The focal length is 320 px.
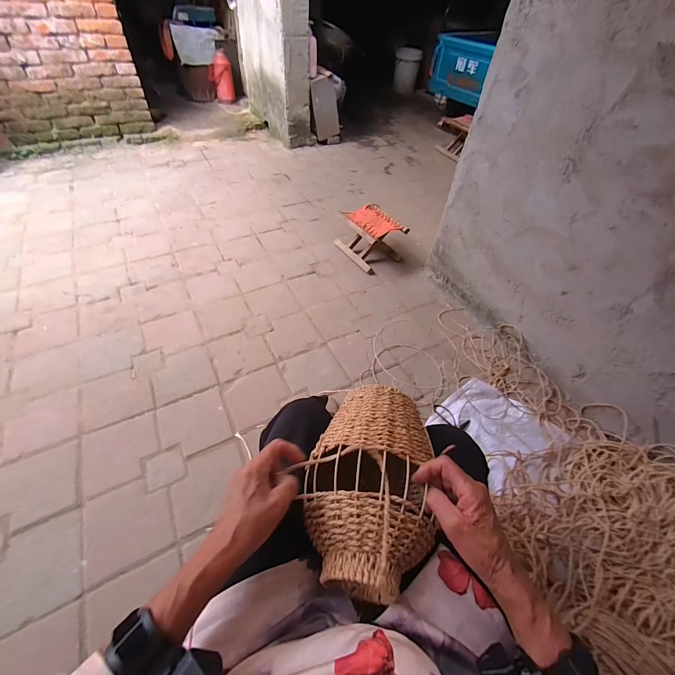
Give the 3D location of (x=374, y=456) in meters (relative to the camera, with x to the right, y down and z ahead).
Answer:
(0.043, 0.139, 0.370)

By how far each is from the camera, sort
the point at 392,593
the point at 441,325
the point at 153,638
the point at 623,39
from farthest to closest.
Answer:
1. the point at 441,325
2. the point at 623,39
3. the point at 392,593
4. the point at 153,638

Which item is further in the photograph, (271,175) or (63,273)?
(271,175)

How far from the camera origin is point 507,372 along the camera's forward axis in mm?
1230

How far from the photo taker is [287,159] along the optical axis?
2353 millimetres

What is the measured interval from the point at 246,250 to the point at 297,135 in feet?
4.494

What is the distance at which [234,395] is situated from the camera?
105.5 centimetres

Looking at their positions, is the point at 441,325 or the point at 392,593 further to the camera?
the point at 441,325

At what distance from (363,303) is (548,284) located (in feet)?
2.240

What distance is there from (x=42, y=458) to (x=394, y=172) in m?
2.401

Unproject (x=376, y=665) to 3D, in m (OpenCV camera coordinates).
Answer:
(0.028, 0.240, 0.232)

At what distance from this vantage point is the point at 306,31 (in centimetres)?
200.6

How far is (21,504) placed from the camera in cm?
82.4

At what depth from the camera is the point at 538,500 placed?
85.8 cm

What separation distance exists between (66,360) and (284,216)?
1241mm

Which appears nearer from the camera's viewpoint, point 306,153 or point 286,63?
point 286,63

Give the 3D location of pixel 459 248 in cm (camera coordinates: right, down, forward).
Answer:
(50.9, -37.3, 132.7)

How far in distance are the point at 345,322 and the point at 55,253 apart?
4.614 feet

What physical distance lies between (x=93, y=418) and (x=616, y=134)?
161.3 cm

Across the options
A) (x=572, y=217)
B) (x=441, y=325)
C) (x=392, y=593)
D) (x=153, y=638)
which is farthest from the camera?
(x=441, y=325)

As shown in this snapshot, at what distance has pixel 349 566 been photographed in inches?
13.09

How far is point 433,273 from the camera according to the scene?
1511 mm

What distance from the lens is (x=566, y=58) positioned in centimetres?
78.7
